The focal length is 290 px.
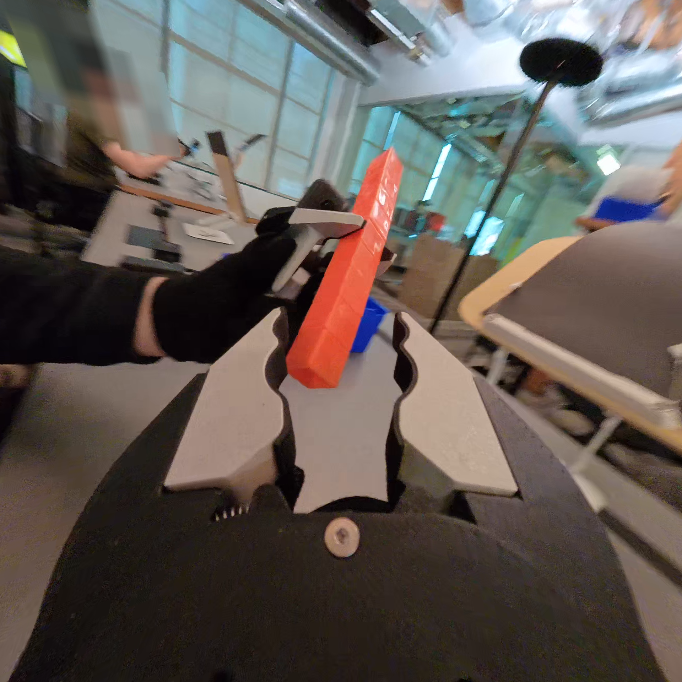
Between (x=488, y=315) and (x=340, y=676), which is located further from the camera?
(x=488, y=315)

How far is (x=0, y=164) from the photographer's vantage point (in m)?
1.458

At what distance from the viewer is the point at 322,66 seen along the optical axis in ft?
14.614

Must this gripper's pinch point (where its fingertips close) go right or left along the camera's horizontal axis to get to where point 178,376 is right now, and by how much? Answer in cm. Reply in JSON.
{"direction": "left", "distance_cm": 21.1}

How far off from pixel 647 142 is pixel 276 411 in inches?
182.14

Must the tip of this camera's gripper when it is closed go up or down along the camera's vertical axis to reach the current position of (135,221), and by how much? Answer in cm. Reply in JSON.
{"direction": "up", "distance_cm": 41.9}

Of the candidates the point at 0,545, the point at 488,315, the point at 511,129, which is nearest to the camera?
the point at 0,545

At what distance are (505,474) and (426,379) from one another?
33 mm

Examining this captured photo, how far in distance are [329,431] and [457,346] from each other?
9.935 feet

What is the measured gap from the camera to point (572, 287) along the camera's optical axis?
409 mm

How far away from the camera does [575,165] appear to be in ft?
12.950

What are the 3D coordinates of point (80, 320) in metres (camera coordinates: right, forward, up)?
(-0.216, 0.237, 0.017)

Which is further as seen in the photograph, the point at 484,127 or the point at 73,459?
the point at 484,127

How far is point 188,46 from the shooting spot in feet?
12.118

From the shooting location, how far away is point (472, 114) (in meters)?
4.168

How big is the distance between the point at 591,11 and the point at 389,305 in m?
2.861

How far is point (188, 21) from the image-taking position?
3588 millimetres

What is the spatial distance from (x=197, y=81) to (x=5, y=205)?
3683 millimetres

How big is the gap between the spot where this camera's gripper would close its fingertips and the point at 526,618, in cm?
12.7

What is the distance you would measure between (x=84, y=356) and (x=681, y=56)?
3693 millimetres

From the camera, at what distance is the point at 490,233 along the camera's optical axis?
4778 mm

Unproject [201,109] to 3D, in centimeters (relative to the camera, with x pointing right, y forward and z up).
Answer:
(-198.0, 406.3, 328.1)

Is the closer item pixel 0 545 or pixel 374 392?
pixel 0 545

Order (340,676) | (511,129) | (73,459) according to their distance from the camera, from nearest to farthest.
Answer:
(340,676)
(73,459)
(511,129)

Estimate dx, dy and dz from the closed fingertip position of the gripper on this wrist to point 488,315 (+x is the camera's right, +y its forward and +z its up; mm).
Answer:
(213, 264, 23)

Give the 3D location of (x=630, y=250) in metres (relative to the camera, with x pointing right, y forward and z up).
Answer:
(0.426, 0.422, 0.133)

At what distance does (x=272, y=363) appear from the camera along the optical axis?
9.8 cm
